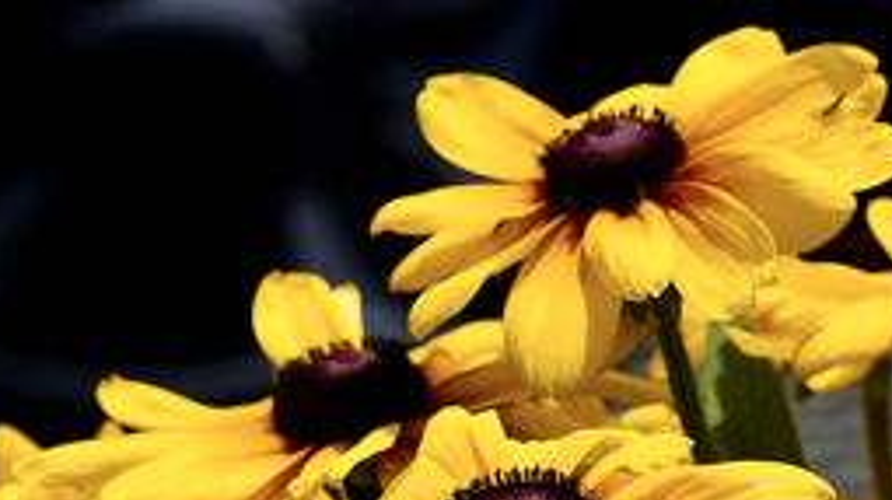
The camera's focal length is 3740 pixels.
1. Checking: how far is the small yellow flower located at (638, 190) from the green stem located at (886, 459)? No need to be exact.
89 millimetres
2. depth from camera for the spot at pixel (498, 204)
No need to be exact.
478 millimetres
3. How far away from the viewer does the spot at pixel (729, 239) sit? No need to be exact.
460 millimetres
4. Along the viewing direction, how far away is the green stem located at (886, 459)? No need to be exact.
548 millimetres
